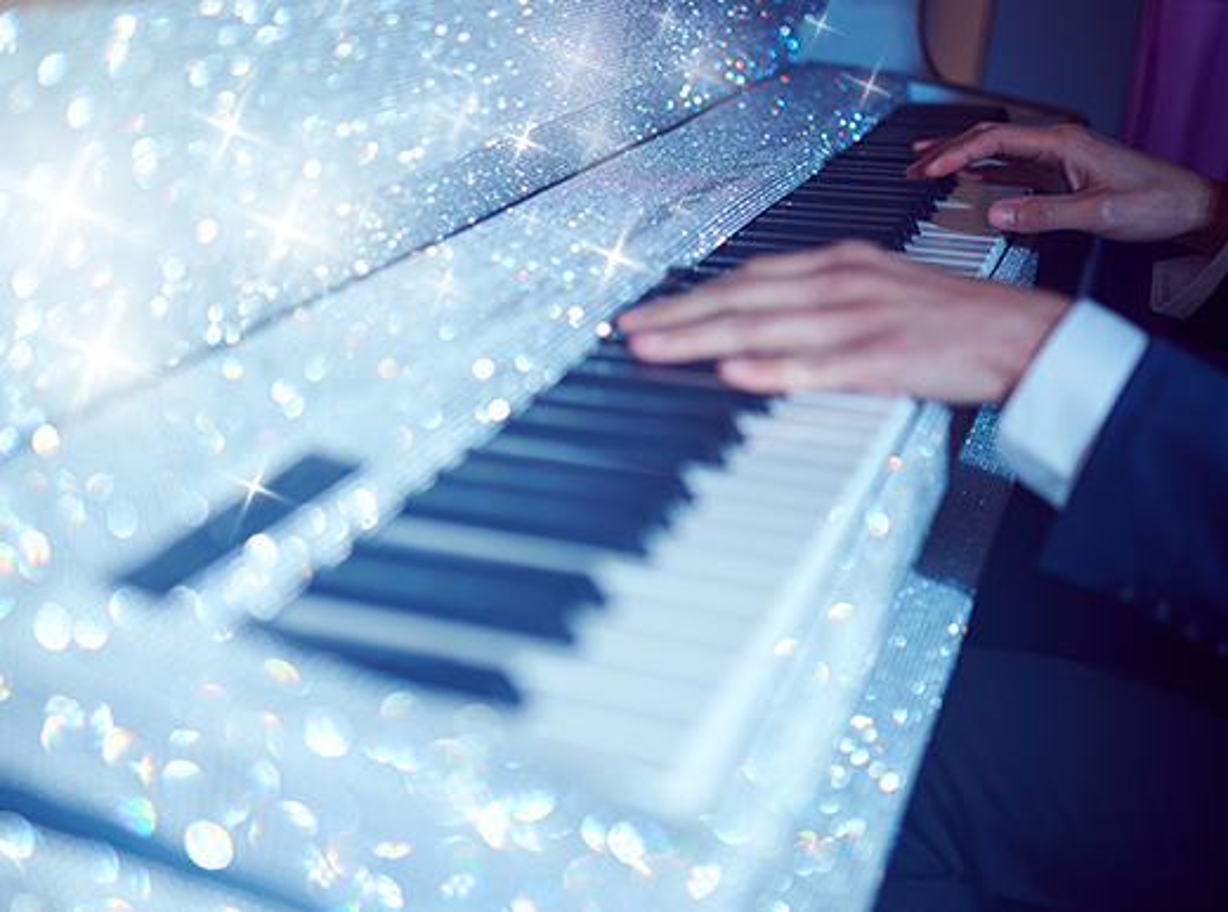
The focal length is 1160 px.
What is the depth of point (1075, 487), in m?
0.559
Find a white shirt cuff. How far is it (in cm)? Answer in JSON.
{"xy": [1068, 398], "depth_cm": 57.6}
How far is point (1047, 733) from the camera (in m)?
0.698
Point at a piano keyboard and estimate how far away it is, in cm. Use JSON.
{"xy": [650, 513], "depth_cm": 50.6}
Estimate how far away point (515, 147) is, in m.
0.738
